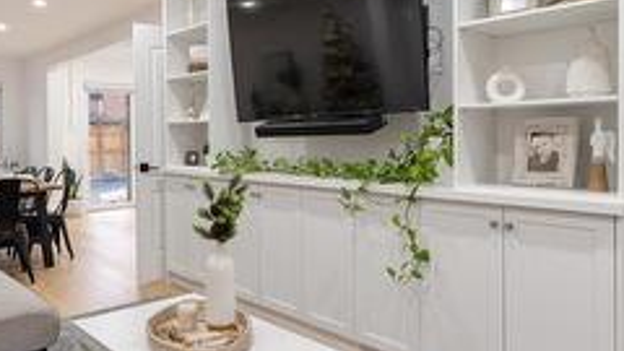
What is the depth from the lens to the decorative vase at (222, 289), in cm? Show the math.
Edge pixels: (217, 243), (221, 327)
True span across the view ≈ 30.0 cm
Span in pixels = sqrt((221 - 217)^2 + (327 - 243)^2) = 84 px
Focal length ≈ 530 px
Depth = focal length * true span / span in pixels = 530 * 30.0 / 84 = 189.3 cm
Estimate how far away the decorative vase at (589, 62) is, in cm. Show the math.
Edge pixels: (589, 28), (589, 96)
True span across the view ≈ 27.9 cm
Span in pixels = 96 - 28 = 68 px
Depth = focal length * true span / span in pixels = 530 * 27.9 / 68 = 217.5 cm
